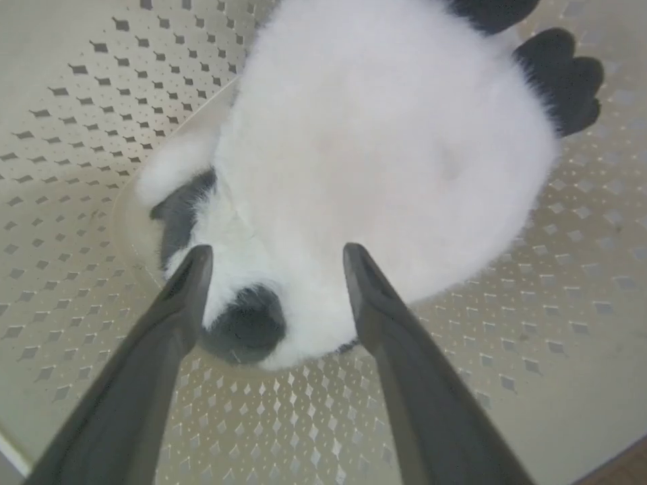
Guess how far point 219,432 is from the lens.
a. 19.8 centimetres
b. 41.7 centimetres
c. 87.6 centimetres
a
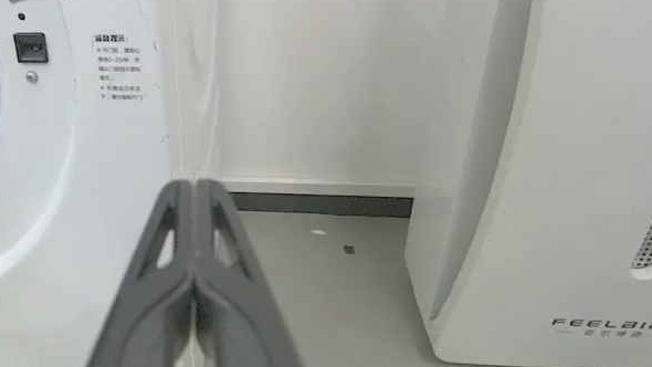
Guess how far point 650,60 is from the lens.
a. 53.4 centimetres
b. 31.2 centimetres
a
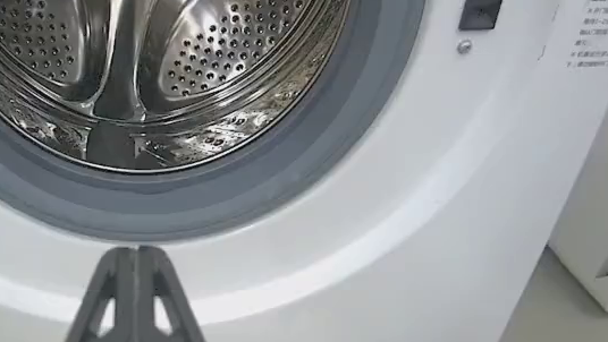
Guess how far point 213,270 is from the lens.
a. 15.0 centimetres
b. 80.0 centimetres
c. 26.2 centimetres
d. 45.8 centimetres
d
